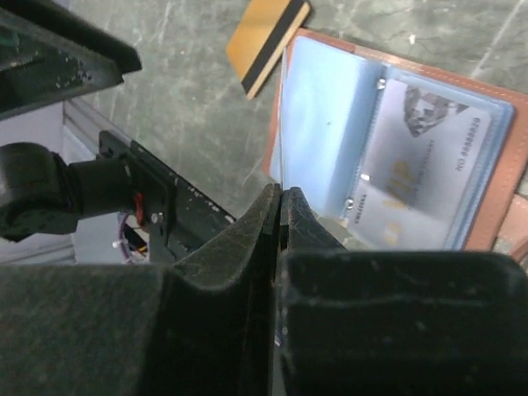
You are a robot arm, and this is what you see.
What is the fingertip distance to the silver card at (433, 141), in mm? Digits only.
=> 78
